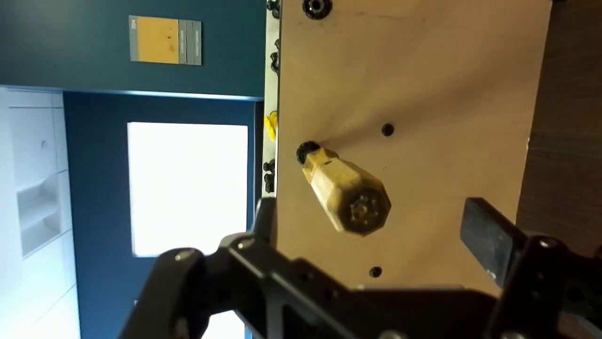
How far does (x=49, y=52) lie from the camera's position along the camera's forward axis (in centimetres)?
176.0

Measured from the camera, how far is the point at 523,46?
37.0 cm

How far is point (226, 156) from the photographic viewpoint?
288.8 cm

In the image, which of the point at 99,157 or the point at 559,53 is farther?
the point at 99,157

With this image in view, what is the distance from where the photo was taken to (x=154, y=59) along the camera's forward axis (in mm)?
1866

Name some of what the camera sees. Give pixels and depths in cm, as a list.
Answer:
- handle (345, 190): 18.5 cm

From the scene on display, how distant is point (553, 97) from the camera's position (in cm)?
96.4

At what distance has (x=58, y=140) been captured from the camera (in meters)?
2.544

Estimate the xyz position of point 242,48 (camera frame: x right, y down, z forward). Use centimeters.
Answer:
(-34.5, -68.4, 194.5)

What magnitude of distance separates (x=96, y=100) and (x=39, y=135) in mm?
463

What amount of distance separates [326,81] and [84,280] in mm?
3300

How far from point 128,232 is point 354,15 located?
118.83 inches

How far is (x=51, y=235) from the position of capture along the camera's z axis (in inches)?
99.78

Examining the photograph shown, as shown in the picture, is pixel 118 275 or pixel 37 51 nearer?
pixel 37 51

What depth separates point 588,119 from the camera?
2.838 ft

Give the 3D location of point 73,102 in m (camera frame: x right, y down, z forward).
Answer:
(-1.724, -0.508, 2.590)

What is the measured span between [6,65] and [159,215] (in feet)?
4.927

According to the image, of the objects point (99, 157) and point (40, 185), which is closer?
point (40, 185)
